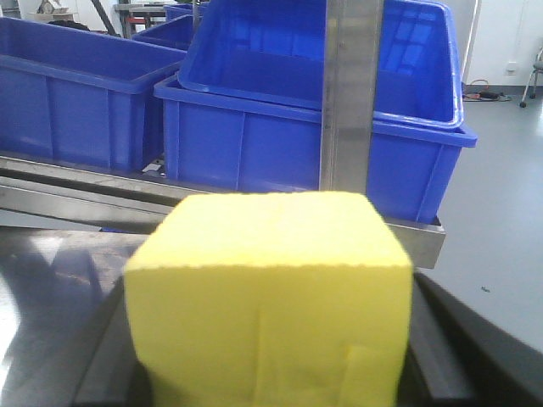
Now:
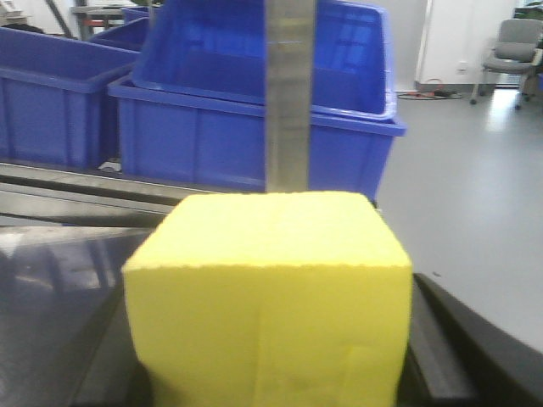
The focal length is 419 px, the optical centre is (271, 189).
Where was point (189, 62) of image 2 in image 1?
[235, 62]
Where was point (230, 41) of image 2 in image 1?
[278, 40]
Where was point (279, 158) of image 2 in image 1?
[334, 168]
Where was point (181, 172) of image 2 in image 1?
[226, 178]
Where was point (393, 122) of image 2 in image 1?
[461, 131]
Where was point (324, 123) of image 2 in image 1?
[384, 130]
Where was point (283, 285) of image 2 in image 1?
moved
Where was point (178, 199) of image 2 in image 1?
hidden
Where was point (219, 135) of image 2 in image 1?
[267, 140]
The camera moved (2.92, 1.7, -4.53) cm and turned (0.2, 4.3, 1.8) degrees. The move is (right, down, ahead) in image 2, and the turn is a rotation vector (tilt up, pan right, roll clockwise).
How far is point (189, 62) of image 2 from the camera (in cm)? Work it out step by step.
Same point in image 1: (235, 62)
Lens distortion: small
Corrected for the turn = (235, 62) rotated by (-0.2, -4.3, -1.8) degrees = (199, 64)
Disparity in x = 199 - 189 = 10 px
Pixels from centre = 199 - 271 = -72 px
Depth = (focal length * move right - pixels from centre * move ahead) / disparity = (419 * 2.92 - (-72) * (-4.53)) / 10 = (1223.48 - 326.16) / 10 = 897.32 / 10 = 89.7 cm
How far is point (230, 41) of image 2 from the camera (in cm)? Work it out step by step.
Same point in image 1: (278, 40)
Lens distortion: small
Corrected for the turn = (278, 40) rotated by (-0.2, -4.3, -1.8) degrees = (242, 42)
Disparity in x = 242 - 230 = 12 px
Pixels from centre = 242 - 271 = -29 px
Depth = (focal length * move right - pixels from centre * move ahead) / disparity = (419 * 2.92 - (-29) * (-4.53)) / 12 = (1223.48 - 131.37) / 12 = 1092.11 / 12 = 91.0 cm
